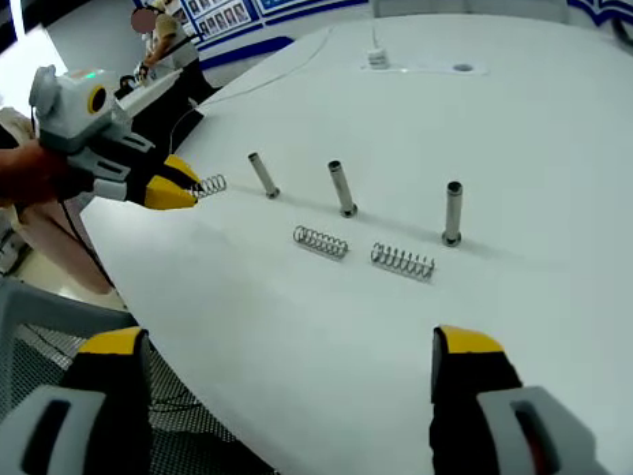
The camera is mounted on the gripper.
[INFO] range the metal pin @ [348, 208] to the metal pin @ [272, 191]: 101 mm
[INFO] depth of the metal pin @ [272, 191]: 332 mm
